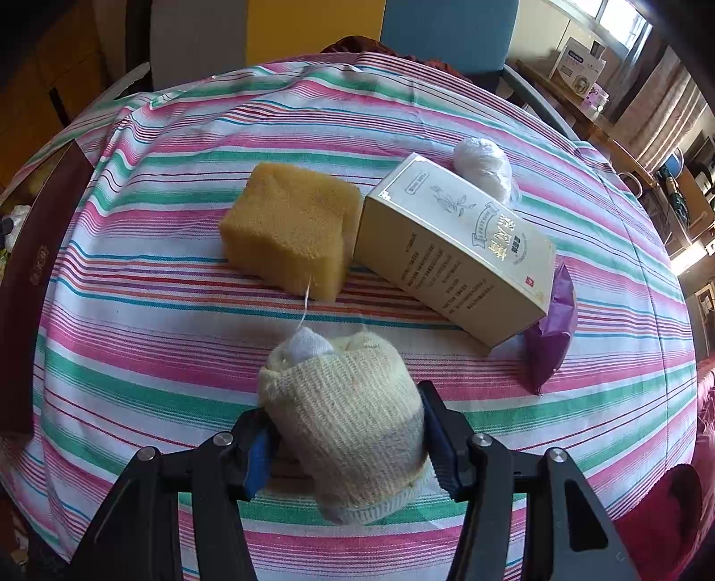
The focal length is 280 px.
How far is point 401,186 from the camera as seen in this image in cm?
11.5

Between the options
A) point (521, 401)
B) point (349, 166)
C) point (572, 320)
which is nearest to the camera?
point (572, 320)

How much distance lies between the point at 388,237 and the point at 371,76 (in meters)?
0.239

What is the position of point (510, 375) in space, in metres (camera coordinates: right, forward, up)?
(0.092, 0.137, -0.037)

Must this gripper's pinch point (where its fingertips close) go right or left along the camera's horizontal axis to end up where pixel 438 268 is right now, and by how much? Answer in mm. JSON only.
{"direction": "right", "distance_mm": 39}

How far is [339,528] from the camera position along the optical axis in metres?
0.099

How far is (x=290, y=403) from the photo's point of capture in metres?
0.085

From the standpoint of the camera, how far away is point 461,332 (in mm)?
144

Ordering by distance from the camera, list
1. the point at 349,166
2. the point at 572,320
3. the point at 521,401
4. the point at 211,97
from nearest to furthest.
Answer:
the point at 572,320 → the point at 521,401 → the point at 349,166 → the point at 211,97

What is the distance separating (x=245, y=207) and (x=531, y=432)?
0.653 ft

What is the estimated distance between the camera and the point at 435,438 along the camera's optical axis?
0.086 m

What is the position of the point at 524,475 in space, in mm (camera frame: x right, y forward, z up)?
(53, 60, -50)

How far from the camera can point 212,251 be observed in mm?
144

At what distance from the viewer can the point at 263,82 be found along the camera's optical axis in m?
0.209

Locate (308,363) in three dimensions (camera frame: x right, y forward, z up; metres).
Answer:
(-0.014, 0.088, -0.017)

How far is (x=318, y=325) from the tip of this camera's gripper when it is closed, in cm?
3.5

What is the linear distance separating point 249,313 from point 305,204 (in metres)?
0.062

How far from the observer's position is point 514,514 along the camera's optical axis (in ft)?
0.344

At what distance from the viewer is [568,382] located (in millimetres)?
139

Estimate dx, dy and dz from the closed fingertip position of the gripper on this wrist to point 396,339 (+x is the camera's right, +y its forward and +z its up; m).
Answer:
(0.022, 0.009, 0.022)

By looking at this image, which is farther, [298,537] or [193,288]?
[193,288]

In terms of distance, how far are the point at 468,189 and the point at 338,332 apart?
9.9cm

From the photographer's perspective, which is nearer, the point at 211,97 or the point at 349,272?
the point at 349,272

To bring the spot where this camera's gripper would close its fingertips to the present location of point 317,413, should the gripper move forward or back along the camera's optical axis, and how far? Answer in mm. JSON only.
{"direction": "back", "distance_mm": 47}

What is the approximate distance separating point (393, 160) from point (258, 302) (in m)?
0.149

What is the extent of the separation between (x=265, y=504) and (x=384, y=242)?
5.39 inches

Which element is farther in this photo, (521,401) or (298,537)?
(521,401)
